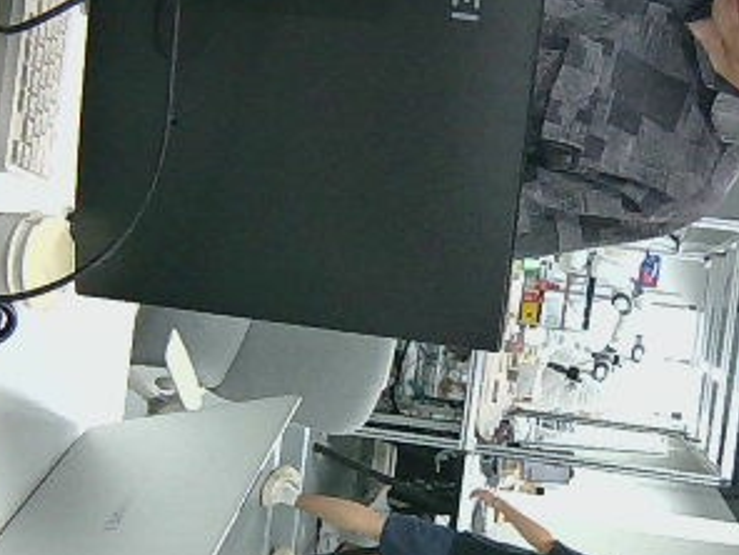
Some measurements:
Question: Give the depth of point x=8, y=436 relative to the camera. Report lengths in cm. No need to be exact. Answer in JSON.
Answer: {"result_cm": 92}

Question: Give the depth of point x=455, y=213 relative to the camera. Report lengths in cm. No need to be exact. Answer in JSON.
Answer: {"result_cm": 78}

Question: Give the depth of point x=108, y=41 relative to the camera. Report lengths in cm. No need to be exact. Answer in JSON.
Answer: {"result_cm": 86}

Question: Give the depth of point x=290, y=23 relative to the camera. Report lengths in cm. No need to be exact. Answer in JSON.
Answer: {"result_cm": 81}

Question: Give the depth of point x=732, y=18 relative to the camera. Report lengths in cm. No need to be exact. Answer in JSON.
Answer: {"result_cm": 111}

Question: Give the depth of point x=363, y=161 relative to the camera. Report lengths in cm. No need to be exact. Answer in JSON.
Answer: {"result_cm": 80}

